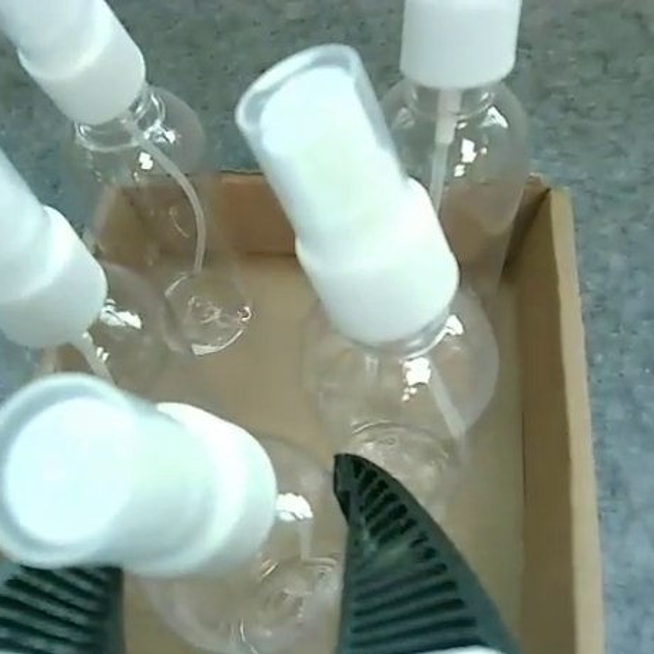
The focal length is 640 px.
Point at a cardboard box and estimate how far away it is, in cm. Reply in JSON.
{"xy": [524, 521], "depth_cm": 19.2}
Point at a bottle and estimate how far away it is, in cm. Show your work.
Location: (139, 142)
Edge pixels: (83, 182), (202, 128)
Size in pixels = √((202 − 83)² + (182 − 128)²) = 131 px
True size ≈ 3.4 cm
Distance = focal length × true size ÷ size in pixels = 640 × 3.4 ÷ 131 = 16.6 cm
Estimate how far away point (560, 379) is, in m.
0.172
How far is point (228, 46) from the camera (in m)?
0.316
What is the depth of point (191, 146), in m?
0.168
